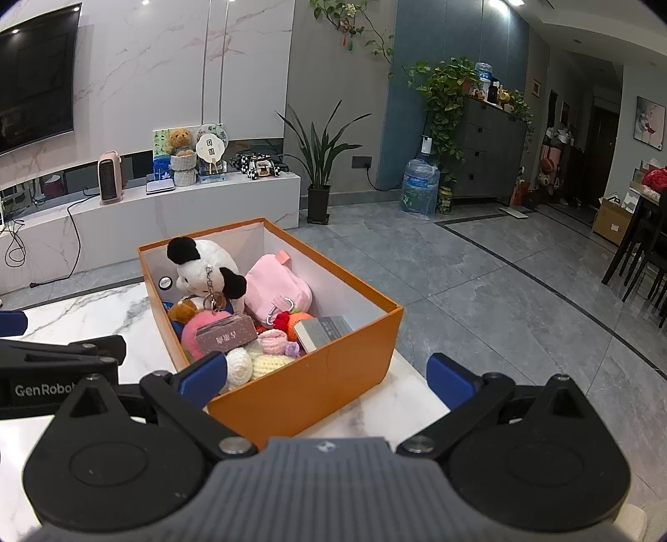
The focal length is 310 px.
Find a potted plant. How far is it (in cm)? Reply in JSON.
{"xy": [318, 151], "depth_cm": 170.7}
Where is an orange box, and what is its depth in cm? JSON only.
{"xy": [281, 403], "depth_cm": 25.5}
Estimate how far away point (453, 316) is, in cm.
118.0
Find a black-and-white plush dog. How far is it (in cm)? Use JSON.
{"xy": [191, 254], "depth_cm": 35.3}
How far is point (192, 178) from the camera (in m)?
1.419
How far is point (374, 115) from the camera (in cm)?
195.0
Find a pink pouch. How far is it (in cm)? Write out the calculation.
Pixel: (274, 290)
Edges: (244, 300), (298, 277)
Apparent span = sqrt((298 - 244)**2 + (300 - 277)**2) = 59 px
Physical span ~ 8.5 cm
Distance = focal length * physical span / apparent span = 310 * 8.5 / 59 = 44.7 cm
